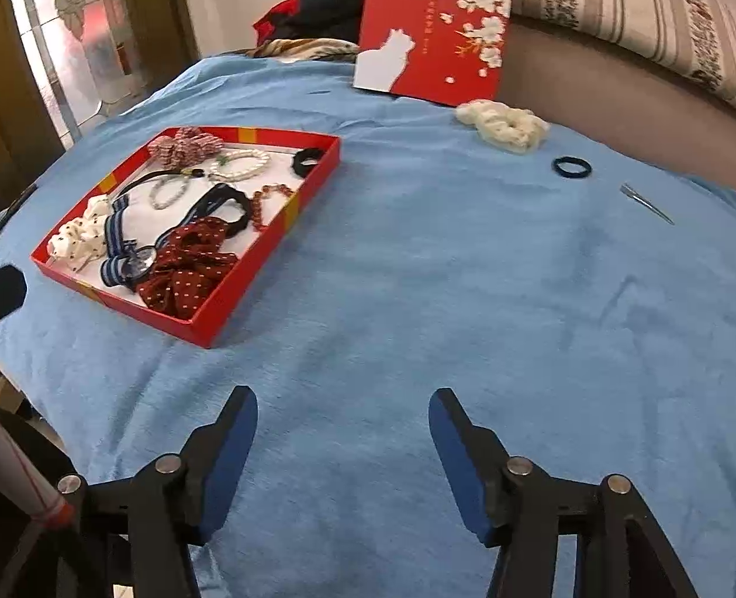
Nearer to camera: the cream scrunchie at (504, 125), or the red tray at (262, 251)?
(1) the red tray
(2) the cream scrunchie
1

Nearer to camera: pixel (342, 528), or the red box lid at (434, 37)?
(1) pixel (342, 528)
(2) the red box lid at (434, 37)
1

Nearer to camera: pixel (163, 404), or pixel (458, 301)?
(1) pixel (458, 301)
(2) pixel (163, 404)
2

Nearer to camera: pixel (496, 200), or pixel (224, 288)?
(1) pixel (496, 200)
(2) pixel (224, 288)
2

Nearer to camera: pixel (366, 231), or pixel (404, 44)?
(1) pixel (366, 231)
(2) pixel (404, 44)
1

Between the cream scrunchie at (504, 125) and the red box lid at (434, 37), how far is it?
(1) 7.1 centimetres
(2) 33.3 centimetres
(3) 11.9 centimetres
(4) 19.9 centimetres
4

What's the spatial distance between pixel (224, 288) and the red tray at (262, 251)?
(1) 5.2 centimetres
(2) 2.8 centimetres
1

